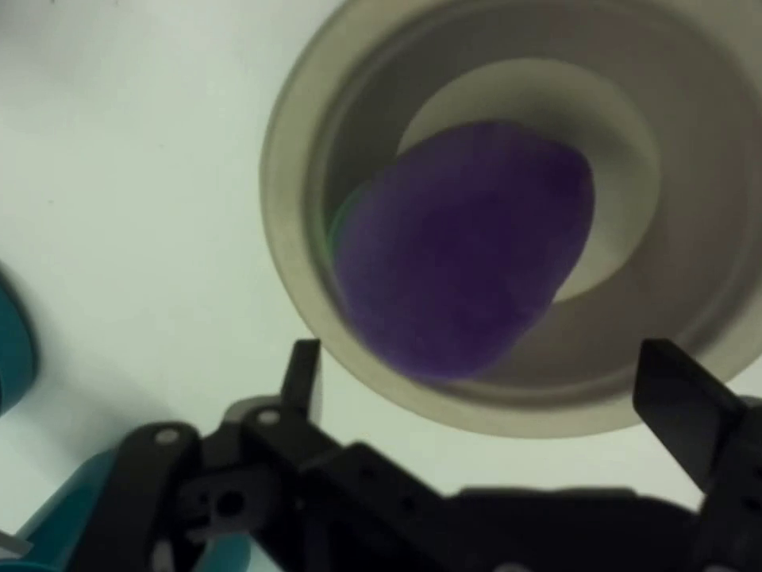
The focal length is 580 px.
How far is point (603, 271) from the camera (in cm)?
20.1
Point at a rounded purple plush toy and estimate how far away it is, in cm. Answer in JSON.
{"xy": [459, 239], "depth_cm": 14.5}
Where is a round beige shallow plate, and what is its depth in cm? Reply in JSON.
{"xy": [671, 84], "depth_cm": 16.7}
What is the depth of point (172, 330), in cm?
27.0
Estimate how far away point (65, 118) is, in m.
0.233
